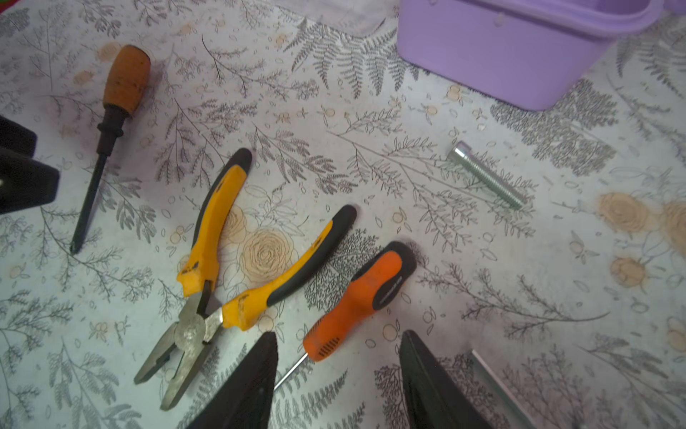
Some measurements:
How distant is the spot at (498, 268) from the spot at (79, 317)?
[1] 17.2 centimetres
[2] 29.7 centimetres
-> 2
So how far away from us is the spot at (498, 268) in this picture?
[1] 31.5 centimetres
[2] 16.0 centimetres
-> 2
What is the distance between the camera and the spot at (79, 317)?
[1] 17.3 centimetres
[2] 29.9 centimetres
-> 1
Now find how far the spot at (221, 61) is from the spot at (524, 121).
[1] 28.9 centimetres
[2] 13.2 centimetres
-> 1
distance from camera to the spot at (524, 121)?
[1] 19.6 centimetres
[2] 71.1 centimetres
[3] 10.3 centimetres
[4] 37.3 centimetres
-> 1
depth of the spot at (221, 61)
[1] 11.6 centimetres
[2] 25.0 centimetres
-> 2
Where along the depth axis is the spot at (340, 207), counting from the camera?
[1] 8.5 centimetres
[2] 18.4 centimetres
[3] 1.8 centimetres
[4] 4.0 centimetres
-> 2
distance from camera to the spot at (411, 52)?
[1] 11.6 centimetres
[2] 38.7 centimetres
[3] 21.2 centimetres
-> 3
